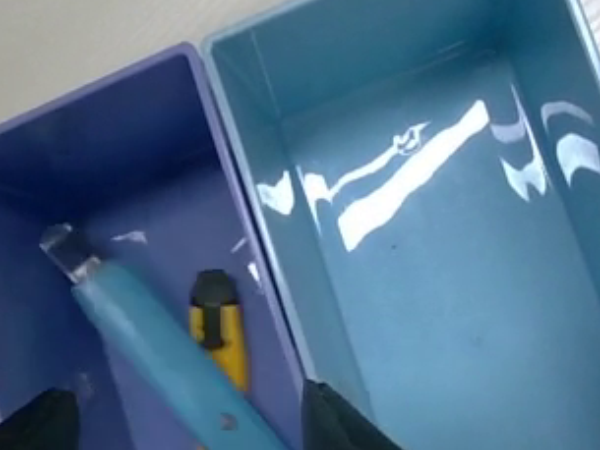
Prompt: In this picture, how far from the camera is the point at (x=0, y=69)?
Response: 26.3 centimetres

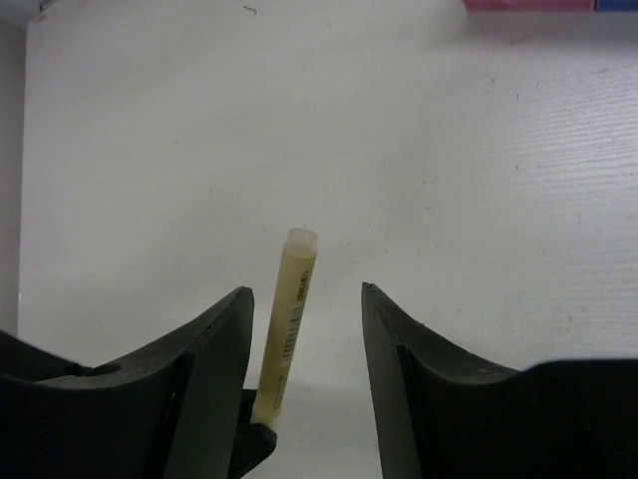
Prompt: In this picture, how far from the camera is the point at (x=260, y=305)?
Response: 34.6 centimetres

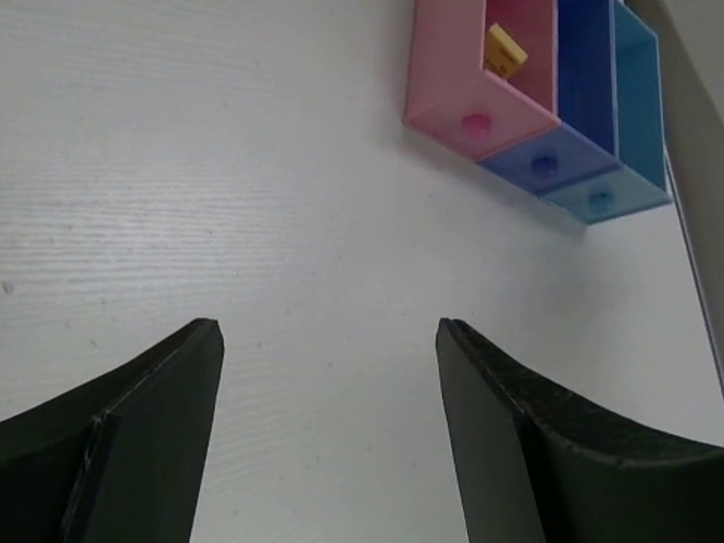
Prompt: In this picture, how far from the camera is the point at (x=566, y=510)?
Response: 6.2 centimetres

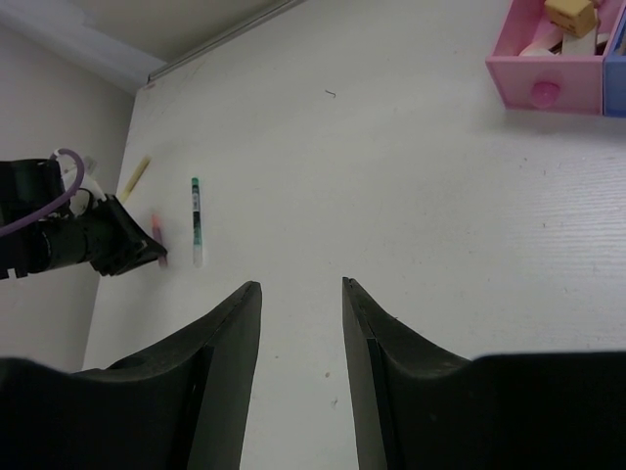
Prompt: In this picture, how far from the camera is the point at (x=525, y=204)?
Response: 31.5 centimetres

